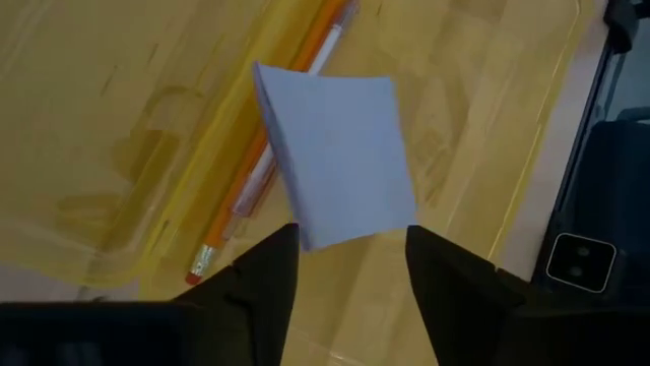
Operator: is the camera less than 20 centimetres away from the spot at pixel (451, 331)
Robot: yes
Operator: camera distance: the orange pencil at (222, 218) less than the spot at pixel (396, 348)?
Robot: yes
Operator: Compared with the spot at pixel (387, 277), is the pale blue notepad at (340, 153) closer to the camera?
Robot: yes
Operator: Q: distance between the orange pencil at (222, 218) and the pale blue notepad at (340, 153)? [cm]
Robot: approximately 6.7 centimetres
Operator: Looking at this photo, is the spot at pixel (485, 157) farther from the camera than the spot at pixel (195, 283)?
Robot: yes
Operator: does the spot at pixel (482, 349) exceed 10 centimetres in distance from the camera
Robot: no
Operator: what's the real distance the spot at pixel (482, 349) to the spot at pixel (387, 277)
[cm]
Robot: approximately 15.7 centimetres
